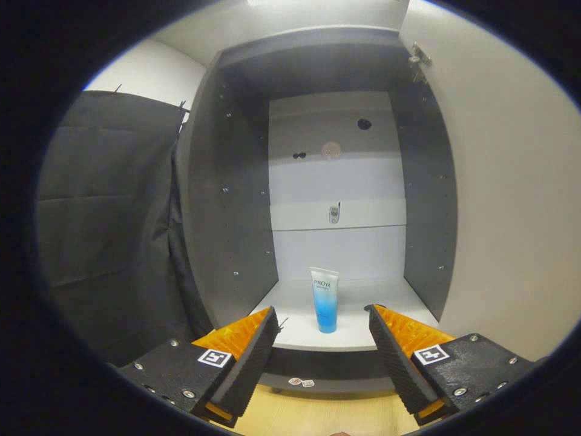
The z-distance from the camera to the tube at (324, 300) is eleven centimetres.
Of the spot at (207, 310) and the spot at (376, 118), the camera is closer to the spot at (207, 310).
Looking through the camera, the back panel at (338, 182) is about nineteen centimetres away.
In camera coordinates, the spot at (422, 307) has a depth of eleven centimetres.
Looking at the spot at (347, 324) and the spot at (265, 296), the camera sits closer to the spot at (347, 324).
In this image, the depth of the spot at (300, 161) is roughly twenty centimetres.
